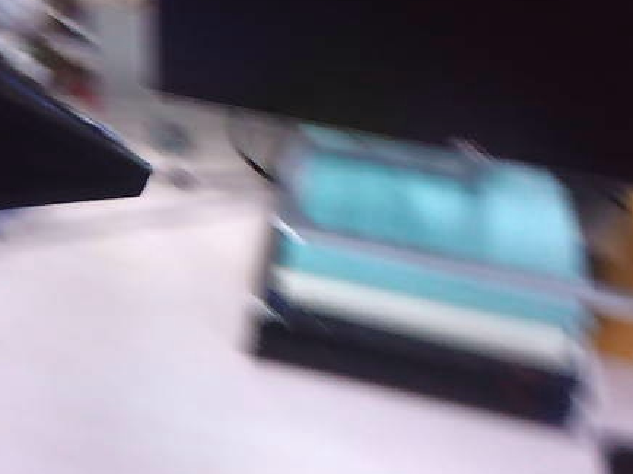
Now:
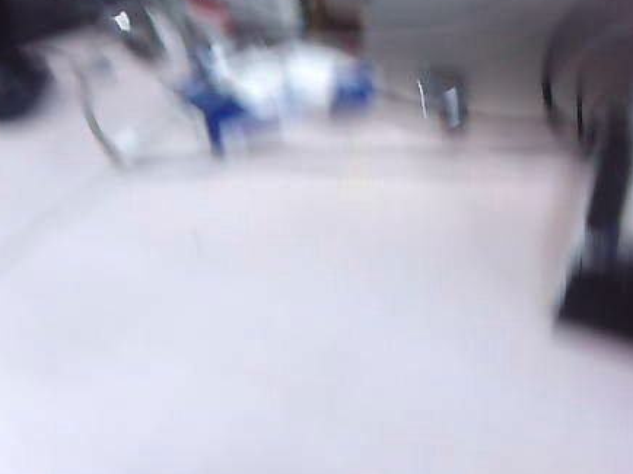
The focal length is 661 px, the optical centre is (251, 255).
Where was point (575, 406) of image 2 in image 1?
[252, 410]
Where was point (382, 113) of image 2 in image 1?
hidden
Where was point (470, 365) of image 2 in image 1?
[189, 395]
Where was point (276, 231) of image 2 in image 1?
[47, 307]
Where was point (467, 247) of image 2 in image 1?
[189, 293]
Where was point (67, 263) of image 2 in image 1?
out of view
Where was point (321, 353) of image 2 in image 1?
[89, 410]
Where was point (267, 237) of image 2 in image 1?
[40, 314]
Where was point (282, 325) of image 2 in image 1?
[59, 393]
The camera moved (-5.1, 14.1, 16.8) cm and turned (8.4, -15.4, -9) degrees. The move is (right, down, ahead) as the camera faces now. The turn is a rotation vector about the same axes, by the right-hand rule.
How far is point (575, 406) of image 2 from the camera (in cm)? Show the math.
In image 1: (252, 410)
Lens distortion: small
Without the rotation = (252, 410) rotated by (-8.4, 15.4, 9) degrees = (403, 537)
Disparity in x = 403 − 575 = -172 px
Pixels from centre = 403 − 251 = 152 px
Depth = (focal length × move right − pixels from centre × move ahead) ÷ disparity = (661 × (-5.1) − 152 × 16.8) ÷ (-172) = (-3371.1 − 2553.6) ÷ (-172) = -5924.7 ÷ (-172) = 34.4 cm
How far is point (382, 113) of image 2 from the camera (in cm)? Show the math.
In image 1: hidden, so can't triangulate
Estimated depth ≈ 62.6 cm
